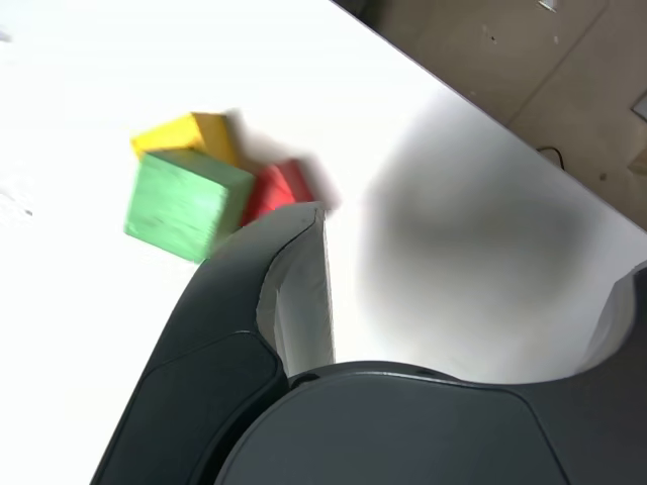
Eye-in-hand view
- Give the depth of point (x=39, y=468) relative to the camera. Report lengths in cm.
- 34.2 centimeters.
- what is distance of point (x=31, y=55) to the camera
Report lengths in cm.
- 24.0 centimeters.
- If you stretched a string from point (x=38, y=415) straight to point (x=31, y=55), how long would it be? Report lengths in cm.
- 27.9 centimeters.
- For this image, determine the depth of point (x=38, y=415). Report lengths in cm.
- 32.5 centimeters.
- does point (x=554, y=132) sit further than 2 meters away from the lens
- No.
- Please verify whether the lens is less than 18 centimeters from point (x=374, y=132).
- No.
